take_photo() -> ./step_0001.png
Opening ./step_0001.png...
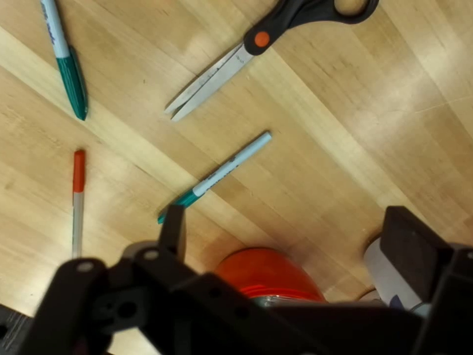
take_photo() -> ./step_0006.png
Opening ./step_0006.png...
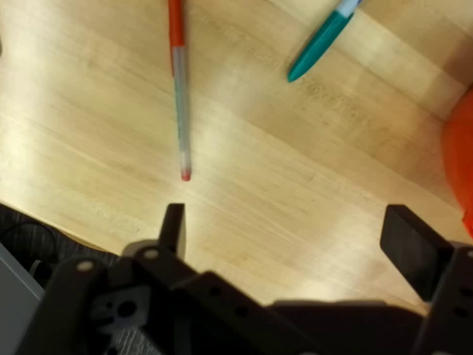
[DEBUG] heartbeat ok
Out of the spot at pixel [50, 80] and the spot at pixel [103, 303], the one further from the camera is the spot at pixel [50, 80].
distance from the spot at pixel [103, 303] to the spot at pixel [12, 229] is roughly 170 centimeters
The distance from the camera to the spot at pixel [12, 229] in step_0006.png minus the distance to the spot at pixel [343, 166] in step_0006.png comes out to 121 centimeters.
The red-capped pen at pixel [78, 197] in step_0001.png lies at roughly 33 centimeters from the camera.
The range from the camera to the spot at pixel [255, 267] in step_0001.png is 36 centimeters.
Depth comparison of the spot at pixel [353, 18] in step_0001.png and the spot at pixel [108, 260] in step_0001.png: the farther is the spot at pixel [108, 260] in step_0001.png.
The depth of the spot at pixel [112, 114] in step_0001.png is 30 centimeters.
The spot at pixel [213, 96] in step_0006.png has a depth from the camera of 28 centimeters.
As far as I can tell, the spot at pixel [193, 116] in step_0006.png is 29 centimeters from the camera.
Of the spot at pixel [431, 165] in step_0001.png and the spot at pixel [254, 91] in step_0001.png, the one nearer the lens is the spot at pixel [254, 91] in step_0001.png.
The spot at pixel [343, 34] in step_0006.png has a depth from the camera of 26 centimeters.
